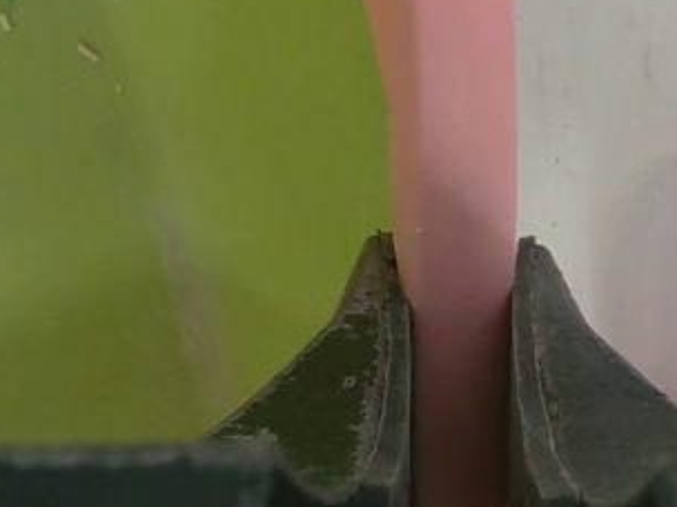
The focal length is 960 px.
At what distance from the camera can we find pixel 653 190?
0.292 meters

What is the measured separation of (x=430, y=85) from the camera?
10.5cm

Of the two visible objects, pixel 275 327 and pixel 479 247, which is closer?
pixel 479 247

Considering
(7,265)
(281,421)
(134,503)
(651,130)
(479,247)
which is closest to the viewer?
(134,503)

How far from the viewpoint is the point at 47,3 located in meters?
0.216

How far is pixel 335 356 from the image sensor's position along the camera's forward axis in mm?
100

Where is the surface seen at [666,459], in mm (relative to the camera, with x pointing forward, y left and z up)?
(72, -25, -16)

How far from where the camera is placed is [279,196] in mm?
226

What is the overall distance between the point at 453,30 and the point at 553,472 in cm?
5.4

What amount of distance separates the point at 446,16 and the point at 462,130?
1.3 cm

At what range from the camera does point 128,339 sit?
8.94 inches

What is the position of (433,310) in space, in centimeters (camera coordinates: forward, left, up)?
(11.0, -1.1, -0.6)

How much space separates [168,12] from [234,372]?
85 millimetres

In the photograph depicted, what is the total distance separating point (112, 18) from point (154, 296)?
0.064 meters

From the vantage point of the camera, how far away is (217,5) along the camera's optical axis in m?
0.219

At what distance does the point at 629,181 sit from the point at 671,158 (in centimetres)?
2.0

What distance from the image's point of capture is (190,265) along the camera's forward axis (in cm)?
23.2

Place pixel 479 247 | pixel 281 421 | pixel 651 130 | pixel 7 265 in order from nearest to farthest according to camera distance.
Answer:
1. pixel 281 421
2. pixel 479 247
3. pixel 7 265
4. pixel 651 130

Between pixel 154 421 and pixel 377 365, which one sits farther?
pixel 154 421

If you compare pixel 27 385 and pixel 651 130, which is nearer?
pixel 27 385

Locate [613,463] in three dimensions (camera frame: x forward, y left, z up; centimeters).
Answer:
(7.1, -2.0, -1.6)

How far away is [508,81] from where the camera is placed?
0.107 metres

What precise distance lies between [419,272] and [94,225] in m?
0.130
